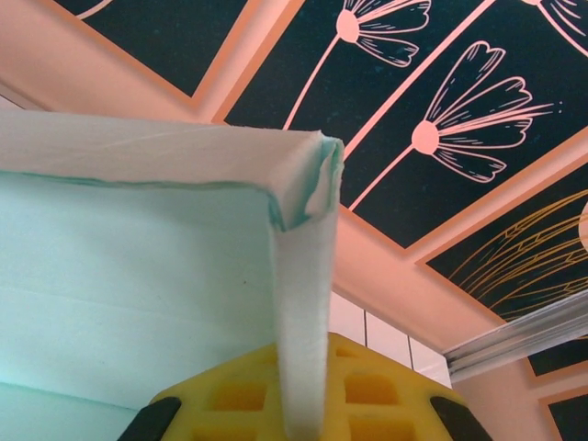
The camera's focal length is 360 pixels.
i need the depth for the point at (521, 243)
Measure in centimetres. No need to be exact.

49 centimetres or so.

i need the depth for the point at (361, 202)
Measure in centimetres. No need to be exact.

48 centimetres or so.

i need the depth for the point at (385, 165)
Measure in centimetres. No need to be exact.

44 centimetres or so.

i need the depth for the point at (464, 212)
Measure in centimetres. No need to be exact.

47 centimetres or so.

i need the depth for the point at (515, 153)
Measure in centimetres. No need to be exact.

41 centimetres or so.

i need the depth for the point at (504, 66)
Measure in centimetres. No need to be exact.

35 centimetres or so.

